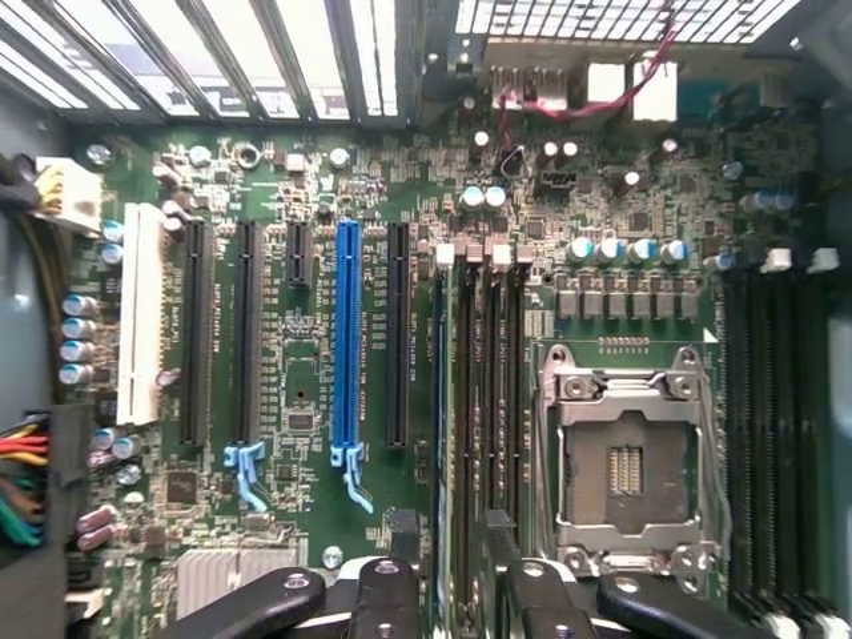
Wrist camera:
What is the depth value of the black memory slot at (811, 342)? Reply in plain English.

The camera sees the black memory slot at (811, 342) at a depth of 8.9 inches.

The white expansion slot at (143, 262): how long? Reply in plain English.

In real life, the white expansion slot at (143, 262) is about 3.4 inches long.

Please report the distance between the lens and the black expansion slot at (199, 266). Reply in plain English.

The depth at the black expansion slot at (199, 266) is 8.2 inches.

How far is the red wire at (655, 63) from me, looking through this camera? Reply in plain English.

In camera coordinates, the red wire at (655, 63) has a depth of 7.5 inches.

